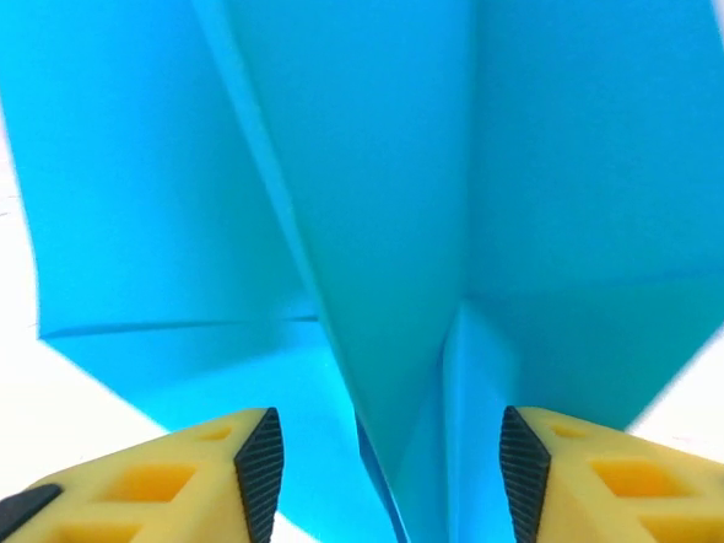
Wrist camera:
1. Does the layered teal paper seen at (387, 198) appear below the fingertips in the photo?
No.
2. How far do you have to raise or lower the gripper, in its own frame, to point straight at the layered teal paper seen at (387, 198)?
Move the gripper 1.6 inches up.
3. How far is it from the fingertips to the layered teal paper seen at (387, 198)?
It's 1.8 inches.
